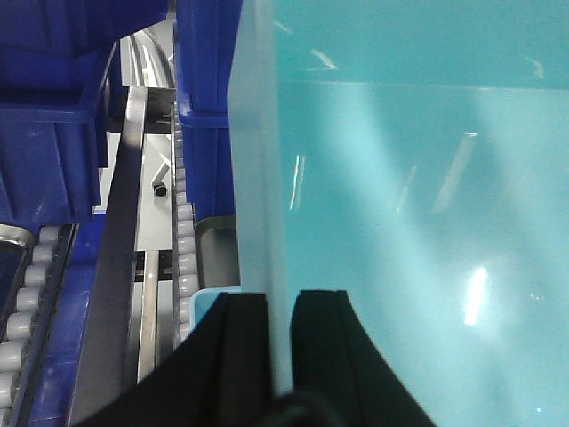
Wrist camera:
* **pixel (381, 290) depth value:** 21 cm
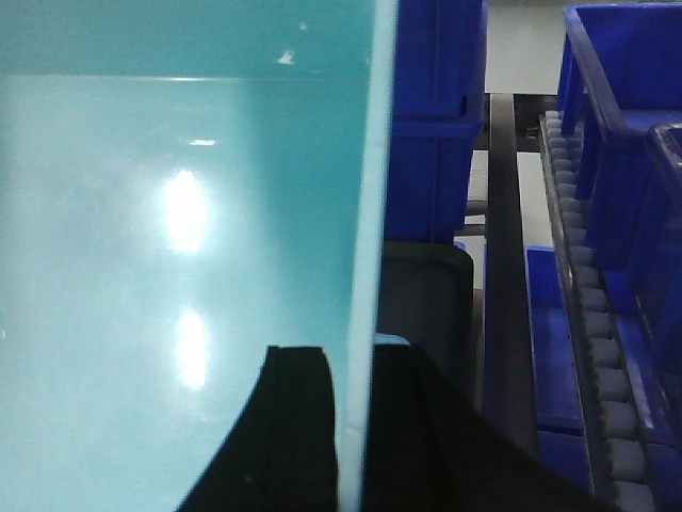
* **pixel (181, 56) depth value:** 23 cm
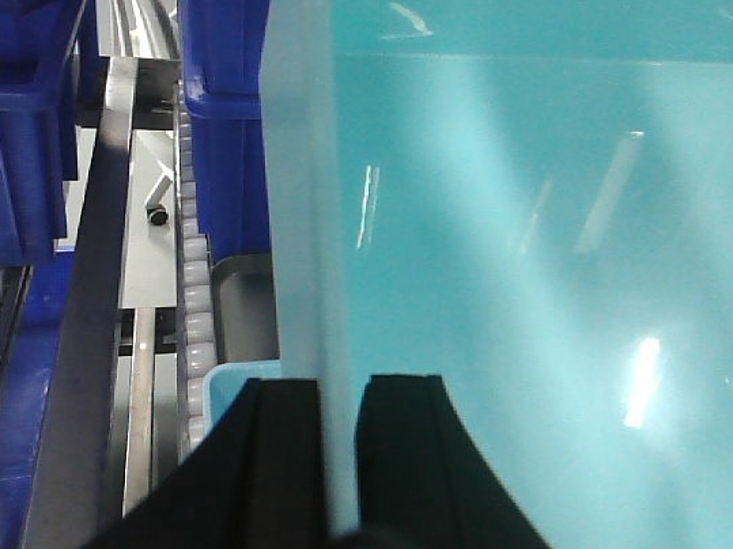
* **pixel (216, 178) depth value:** 56 cm
